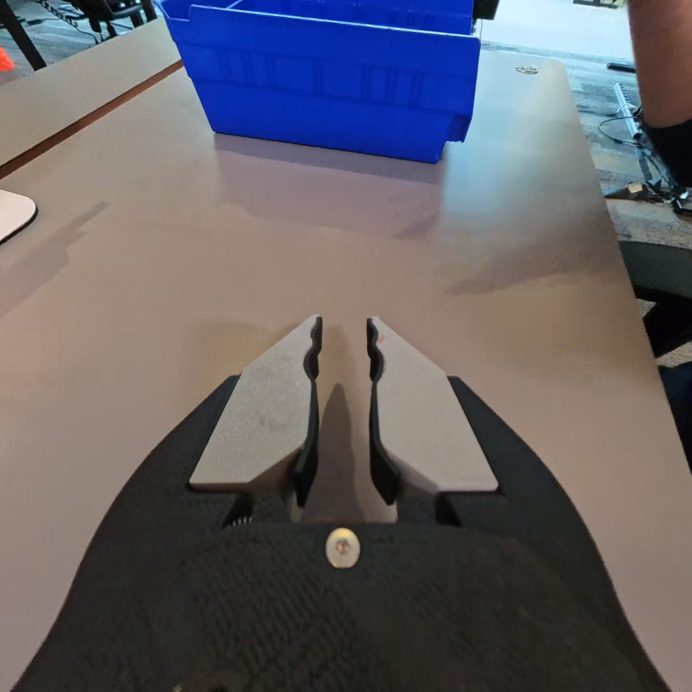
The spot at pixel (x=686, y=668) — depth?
Maybe 12.2 cm.
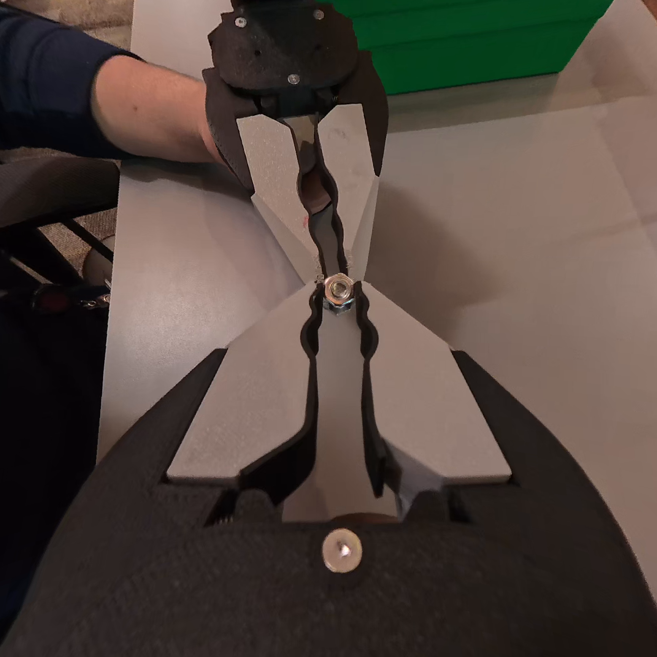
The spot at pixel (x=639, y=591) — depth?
Maybe 4.9 cm.
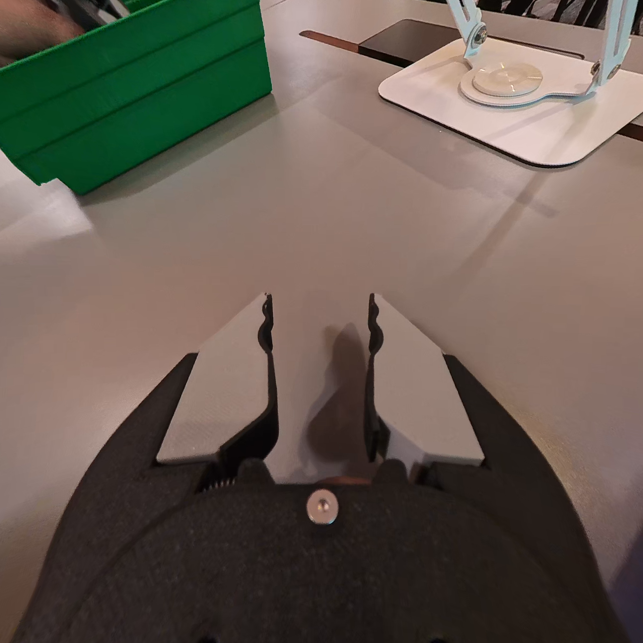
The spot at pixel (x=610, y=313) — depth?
Maybe 16.2 cm.
